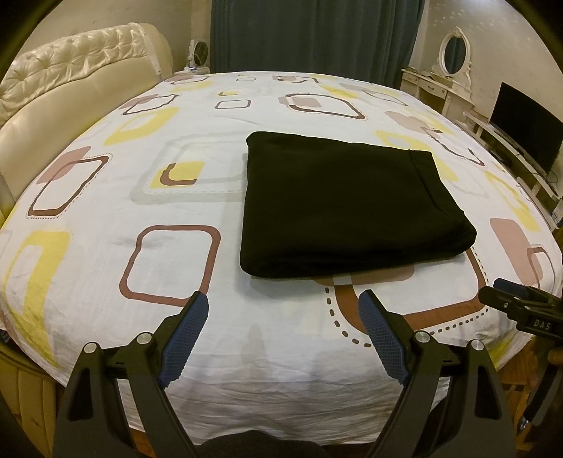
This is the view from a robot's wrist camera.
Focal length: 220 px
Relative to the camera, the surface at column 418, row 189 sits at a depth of 23.4cm.
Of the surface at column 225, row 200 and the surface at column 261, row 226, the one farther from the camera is the surface at column 225, row 200.
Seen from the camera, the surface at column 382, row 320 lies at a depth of 8.4cm.
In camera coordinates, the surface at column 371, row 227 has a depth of 18.6cm.
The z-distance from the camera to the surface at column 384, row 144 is 42.6cm.
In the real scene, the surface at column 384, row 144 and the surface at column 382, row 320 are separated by 46.1cm, point to point.
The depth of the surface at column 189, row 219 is 24.1cm.
